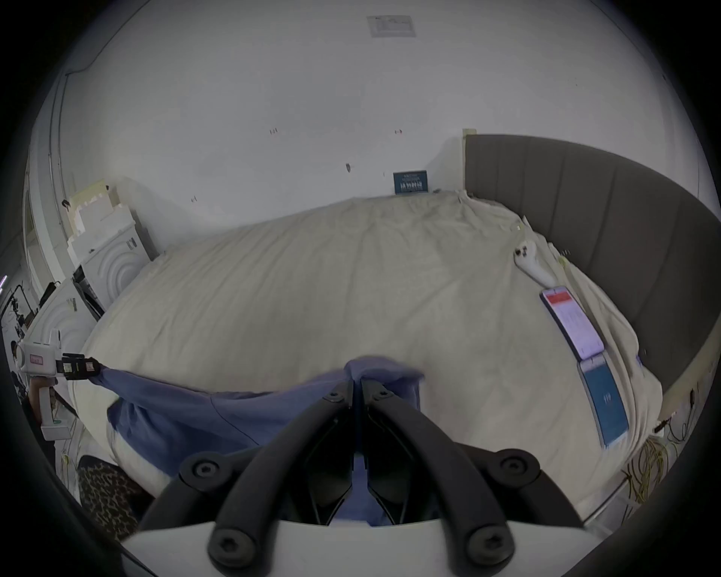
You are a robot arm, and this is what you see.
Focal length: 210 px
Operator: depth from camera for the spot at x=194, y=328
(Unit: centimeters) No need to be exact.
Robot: 40 centimeters.
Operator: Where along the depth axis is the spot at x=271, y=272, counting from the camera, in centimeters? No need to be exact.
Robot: 54 centimeters.
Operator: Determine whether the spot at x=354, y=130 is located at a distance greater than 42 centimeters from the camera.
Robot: Yes.
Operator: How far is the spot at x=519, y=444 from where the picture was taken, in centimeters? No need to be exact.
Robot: 16 centimeters.
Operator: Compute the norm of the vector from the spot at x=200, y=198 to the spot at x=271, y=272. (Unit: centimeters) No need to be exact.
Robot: 101 centimeters.
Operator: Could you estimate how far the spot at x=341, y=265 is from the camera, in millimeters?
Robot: 506 millimeters.
